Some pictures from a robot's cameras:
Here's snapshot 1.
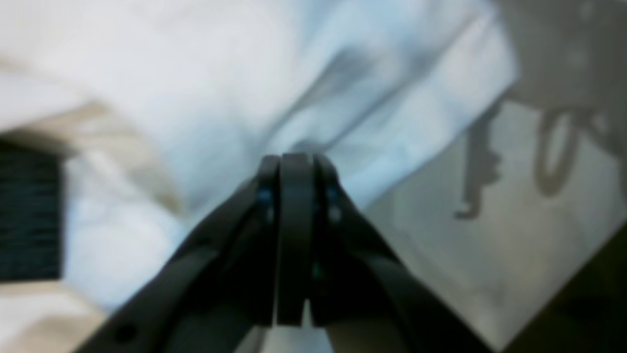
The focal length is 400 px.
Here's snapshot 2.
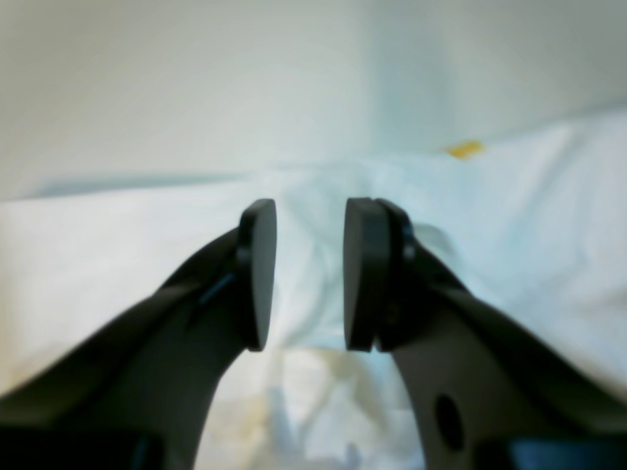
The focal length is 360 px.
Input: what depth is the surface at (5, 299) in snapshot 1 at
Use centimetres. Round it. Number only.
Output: 12
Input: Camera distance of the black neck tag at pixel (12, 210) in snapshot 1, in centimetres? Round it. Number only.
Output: 12
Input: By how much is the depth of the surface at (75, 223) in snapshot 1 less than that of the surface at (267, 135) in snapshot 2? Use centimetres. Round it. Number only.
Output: 7
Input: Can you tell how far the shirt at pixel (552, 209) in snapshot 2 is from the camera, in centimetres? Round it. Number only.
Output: 23
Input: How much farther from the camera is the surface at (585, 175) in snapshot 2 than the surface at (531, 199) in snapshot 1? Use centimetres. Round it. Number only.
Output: 4
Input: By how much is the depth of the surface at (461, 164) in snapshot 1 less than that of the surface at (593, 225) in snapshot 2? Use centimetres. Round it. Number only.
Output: 5
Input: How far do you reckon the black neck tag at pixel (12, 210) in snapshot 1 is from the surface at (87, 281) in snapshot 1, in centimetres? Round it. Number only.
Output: 3
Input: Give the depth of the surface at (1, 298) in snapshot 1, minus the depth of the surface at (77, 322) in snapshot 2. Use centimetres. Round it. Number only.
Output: -5
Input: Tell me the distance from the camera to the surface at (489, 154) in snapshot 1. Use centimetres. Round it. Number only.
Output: 19
